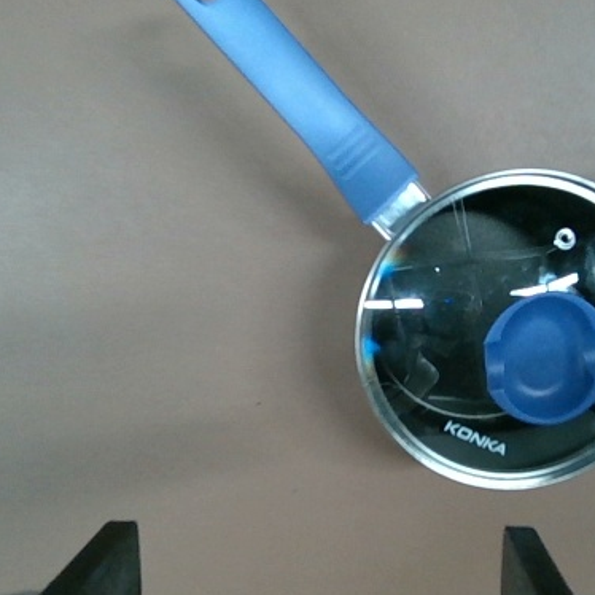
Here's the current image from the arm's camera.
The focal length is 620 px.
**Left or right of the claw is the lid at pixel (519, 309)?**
right

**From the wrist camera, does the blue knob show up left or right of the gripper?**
right

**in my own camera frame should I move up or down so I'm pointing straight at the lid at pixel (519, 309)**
up

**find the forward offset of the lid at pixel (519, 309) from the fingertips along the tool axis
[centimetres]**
12.1

